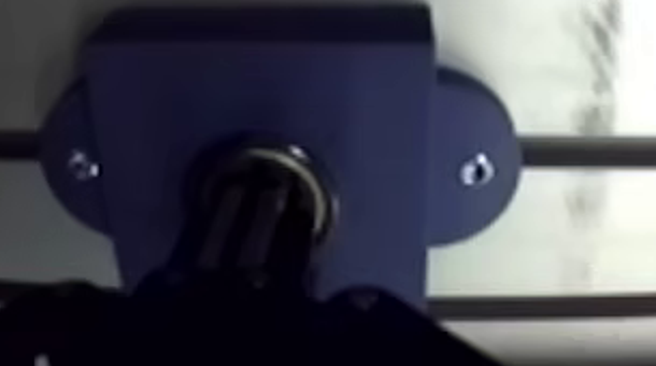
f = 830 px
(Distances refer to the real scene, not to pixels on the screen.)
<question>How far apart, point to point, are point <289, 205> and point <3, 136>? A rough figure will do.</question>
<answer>Somewhere around 94 mm.</answer>
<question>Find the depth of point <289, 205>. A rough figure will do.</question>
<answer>Around 172 mm.</answer>
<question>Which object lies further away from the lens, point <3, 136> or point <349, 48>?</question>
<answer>Point <3, 136> lies farther out.</answer>
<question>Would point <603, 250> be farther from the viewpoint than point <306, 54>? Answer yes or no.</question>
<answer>Yes</answer>
